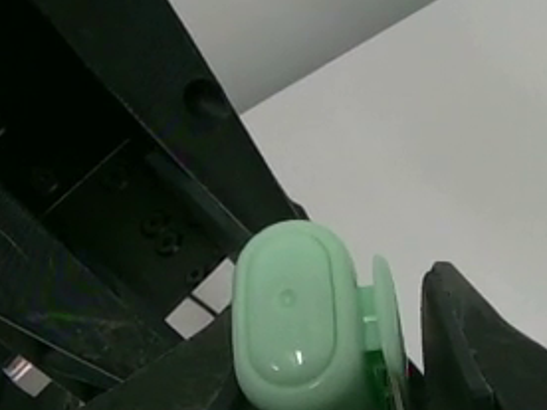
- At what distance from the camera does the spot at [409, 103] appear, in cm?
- 67.1 centimetres
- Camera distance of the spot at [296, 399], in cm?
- 8.6 centimetres
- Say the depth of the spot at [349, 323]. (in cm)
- 8.8 centimetres
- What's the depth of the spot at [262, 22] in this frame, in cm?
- 80.7 centimetres
